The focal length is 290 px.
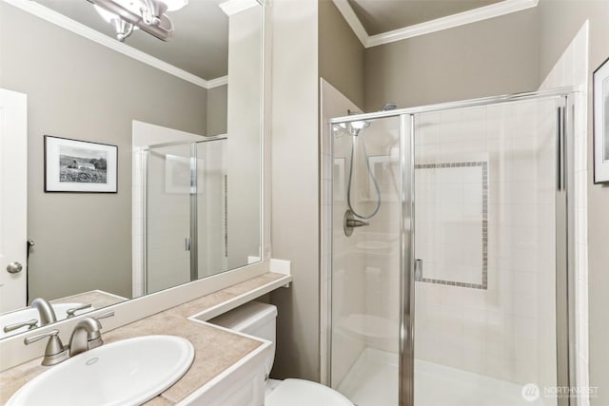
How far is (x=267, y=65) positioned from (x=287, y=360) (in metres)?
1.83

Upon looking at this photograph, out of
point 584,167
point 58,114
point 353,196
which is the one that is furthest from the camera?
point 353,196

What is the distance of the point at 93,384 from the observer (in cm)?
83

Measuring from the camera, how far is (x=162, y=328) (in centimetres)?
105

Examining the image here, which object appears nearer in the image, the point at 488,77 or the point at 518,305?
the point at 518,305

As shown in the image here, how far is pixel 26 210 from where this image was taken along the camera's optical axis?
0.88 m

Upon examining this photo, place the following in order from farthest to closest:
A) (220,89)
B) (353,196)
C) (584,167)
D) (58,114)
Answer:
(353,196) → (220,89) → (584,167) → (58,114)

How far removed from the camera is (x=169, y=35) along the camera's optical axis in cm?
127

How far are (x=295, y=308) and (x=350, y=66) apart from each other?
1747mm

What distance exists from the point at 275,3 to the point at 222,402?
208 cm

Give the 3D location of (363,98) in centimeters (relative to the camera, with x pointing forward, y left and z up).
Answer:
(245, -49, 88)

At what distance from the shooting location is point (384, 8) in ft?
6.73

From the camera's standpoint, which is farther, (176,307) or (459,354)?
(459,354)

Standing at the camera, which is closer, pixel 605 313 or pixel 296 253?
pixel 605 313

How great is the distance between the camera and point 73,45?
96 centimetres

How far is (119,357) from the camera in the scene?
89cm

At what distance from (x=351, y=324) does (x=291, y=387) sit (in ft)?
2.12

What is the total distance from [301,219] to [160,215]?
2.51 ft

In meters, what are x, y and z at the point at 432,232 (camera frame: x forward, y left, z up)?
(1.74, -0.76, -0.18)

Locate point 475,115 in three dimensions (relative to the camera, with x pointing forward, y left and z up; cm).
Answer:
(160, -94, 48)

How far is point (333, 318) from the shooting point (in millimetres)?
1821

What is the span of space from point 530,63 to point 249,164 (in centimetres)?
200

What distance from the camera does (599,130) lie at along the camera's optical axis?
105 centimetres
